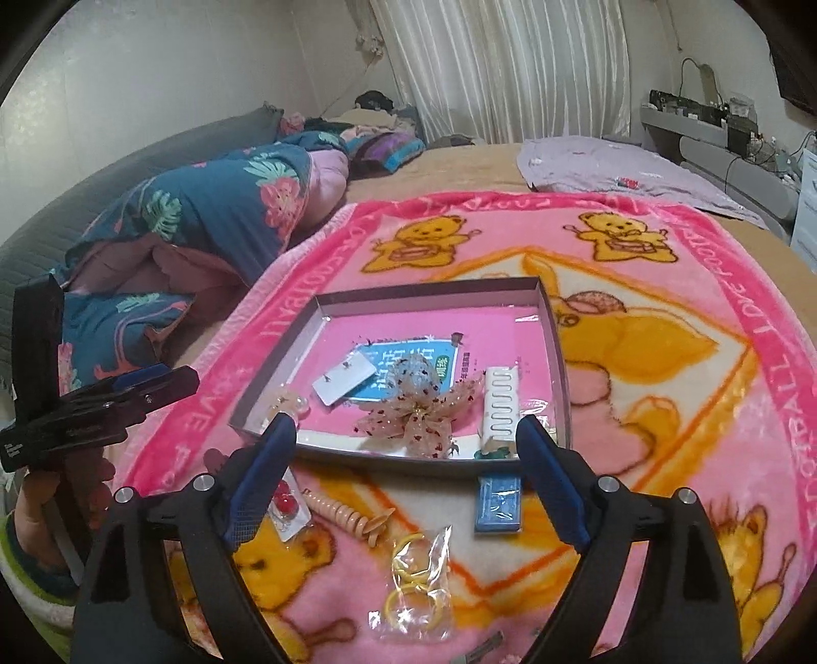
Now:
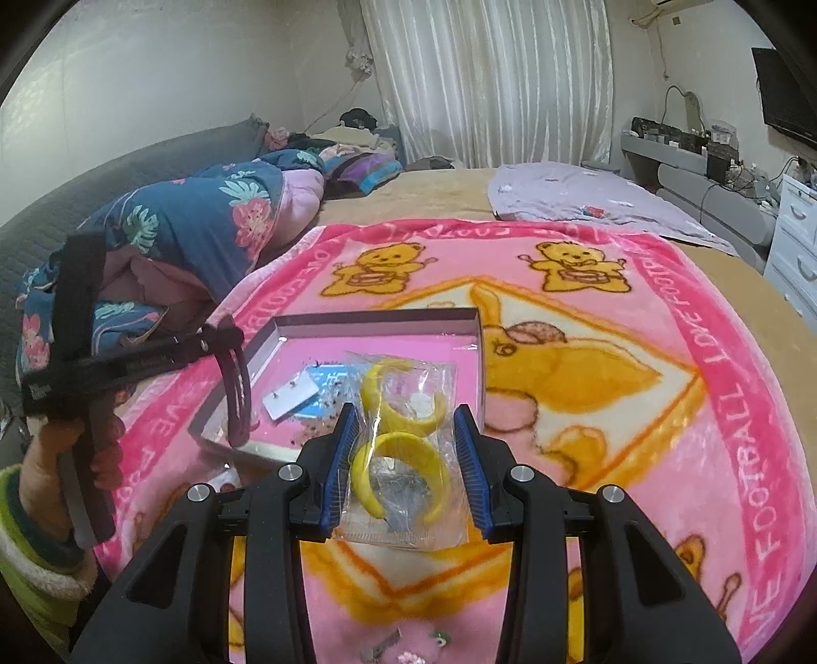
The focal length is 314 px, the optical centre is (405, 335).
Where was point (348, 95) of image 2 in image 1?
[361, 78]
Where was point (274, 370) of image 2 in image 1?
[321, 352]
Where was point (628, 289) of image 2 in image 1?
[675, 259]
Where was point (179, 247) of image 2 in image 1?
[205, 230]
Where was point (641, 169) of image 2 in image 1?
[662, 142]
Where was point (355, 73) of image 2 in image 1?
[366, 56]
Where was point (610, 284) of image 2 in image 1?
[658, 254]
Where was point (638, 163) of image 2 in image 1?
[659, 136]
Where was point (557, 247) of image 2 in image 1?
[599, 217]
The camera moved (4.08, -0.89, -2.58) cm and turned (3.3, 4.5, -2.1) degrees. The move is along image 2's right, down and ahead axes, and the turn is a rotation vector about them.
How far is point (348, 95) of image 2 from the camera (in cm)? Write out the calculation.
Match in image 1: (361, 78)
Lens distortion: too large to triangulate
Estimated depth ~ 215.9 cm
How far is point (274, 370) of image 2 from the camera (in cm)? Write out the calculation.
Match in image 1: (321, 352)
Lens distortion: too large to triangulate
Estimated depth ~ 39.9 cm
